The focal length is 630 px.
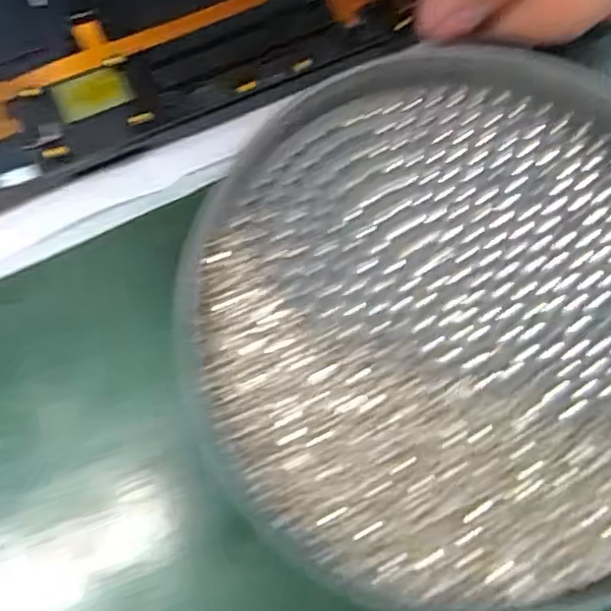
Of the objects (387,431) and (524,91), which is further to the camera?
(524,91)

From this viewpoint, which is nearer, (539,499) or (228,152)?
(539,499)

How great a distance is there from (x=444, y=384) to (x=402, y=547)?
1.30 inches

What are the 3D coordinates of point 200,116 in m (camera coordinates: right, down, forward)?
(-0.025, -0.045, 0.151)

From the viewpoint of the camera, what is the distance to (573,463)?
12.4 cm

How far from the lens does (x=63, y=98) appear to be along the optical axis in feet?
0.498

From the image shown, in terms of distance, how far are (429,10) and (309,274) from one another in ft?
0.209

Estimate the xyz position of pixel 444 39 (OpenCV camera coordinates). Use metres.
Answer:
(0.031, -0.059, 0.142)

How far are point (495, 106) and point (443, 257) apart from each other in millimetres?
39

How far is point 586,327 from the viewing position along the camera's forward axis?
134 millimetres

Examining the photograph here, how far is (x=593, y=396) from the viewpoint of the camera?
5.11 inches

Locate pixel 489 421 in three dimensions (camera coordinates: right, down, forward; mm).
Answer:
(37, 23, 126)

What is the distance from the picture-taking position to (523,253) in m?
0.138

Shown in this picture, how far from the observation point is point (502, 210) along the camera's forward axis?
141 mm

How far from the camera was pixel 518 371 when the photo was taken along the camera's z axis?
0.132m

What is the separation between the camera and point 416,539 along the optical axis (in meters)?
0.118

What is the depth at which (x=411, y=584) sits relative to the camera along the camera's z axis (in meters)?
0.117

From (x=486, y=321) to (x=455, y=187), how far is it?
3.1 cm

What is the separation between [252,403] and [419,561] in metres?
0.043
